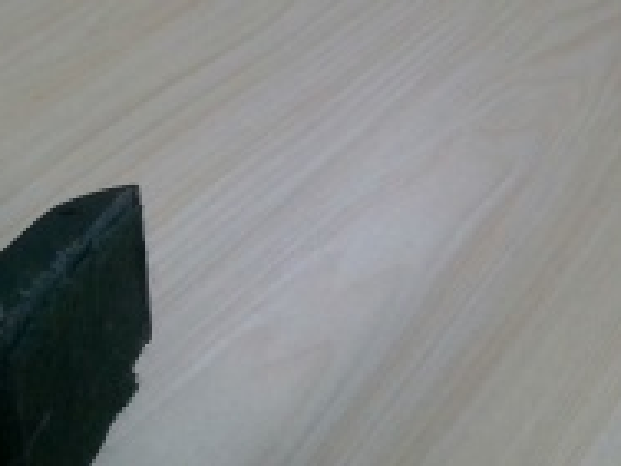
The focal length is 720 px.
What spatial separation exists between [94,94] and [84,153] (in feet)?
0.109

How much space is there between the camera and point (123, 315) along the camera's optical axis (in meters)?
0.090

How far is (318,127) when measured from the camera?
0.306 metres

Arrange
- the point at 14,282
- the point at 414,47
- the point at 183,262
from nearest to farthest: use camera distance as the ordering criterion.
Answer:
the point at 14,282
the point at 183,262
the point at 414,47

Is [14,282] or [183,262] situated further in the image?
[183,262]

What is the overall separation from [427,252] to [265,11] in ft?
0.496

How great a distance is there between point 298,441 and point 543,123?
17.6cm

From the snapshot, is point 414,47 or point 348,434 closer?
point 348,434

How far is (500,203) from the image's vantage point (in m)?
0.288

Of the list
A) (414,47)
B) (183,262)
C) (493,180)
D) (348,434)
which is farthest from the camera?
(414,47)

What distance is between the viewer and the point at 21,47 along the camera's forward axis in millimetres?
326

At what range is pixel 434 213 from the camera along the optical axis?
0.935 feet

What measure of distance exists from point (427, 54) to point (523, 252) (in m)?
0.113

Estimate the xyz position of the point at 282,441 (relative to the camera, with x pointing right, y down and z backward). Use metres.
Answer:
(-0.008, 0.066, -0.236)

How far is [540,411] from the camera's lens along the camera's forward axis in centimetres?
24.3

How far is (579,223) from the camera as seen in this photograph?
0.285 m

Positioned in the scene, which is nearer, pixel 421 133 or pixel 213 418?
pixel 213 418

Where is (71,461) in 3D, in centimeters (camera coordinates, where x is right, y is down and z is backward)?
(-2.5, 2.4, -7.9)

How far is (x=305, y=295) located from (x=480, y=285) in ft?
0.216

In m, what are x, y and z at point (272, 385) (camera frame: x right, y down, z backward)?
(-0.012, 0.050, -0.245)

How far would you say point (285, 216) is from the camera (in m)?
0.281

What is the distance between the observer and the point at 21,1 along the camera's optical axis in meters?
0.344

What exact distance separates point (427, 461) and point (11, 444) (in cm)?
18.5
